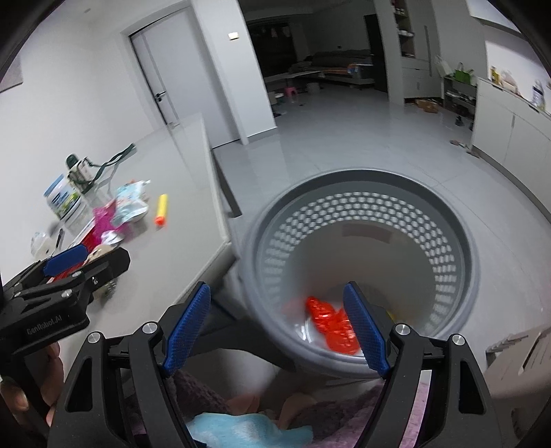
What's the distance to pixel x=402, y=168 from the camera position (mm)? 1391 mm.
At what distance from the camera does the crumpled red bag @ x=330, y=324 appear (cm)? 33.1 cm.
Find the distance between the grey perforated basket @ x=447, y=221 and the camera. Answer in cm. 19.5 cm.
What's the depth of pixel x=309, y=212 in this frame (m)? 0.313 m.
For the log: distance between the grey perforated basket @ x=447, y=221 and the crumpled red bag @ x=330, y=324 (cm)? 24.6 cm.
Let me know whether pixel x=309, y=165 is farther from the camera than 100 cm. Yes.
